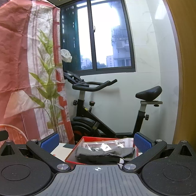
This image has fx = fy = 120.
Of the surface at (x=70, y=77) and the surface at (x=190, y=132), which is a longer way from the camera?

That's the surface at (x=70, y=77).

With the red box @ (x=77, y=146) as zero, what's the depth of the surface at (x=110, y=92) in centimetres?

Around 75.3 centimetres deeper.

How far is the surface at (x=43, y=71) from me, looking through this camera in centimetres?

Roughly 71.1 centimetres from the viewpoint.

